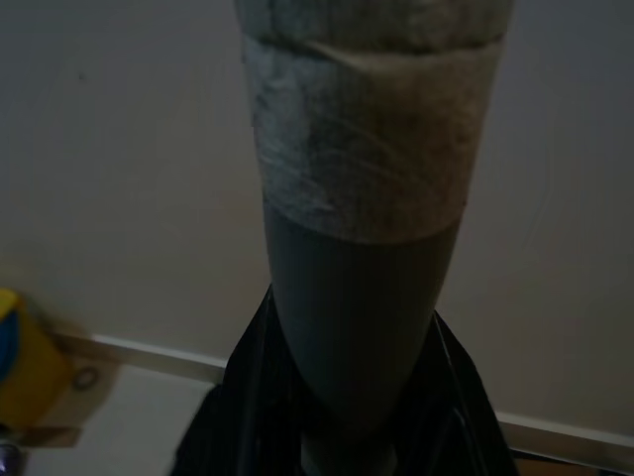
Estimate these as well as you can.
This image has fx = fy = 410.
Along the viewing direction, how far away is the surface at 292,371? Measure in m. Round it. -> Around 0.07m.
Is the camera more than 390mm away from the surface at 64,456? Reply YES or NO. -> YES
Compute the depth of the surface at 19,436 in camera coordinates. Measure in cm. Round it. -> It's about 86cm away.
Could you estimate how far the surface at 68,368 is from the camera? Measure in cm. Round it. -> Maybe 95cm.
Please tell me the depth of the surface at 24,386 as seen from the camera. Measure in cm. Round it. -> Estimated at 85cm.
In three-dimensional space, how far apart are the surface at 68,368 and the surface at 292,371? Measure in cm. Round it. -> The distance is about 111cm.
